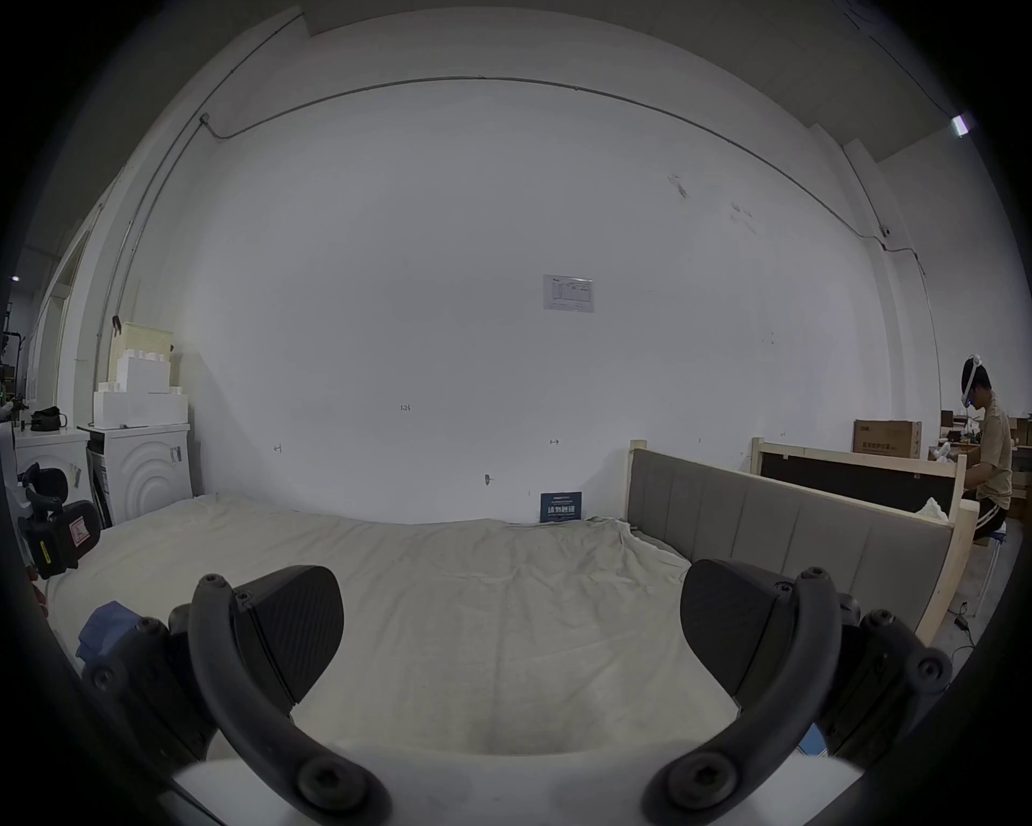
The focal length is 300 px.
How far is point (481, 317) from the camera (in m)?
1.210
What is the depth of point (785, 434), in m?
1.382
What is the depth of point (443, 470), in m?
1.196
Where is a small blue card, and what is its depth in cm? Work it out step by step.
Location: (557, 506)
Endpoints: (540, 507), (581, 506)
Size in the image = √((581 − 540)² + (507 − 506)²) = 41 px
Actual size ≈ 17.5 cm
Distance = focal length × actual size ÷ size in the image = 300 × 17.5 ÷ 41 = 128.0 cm
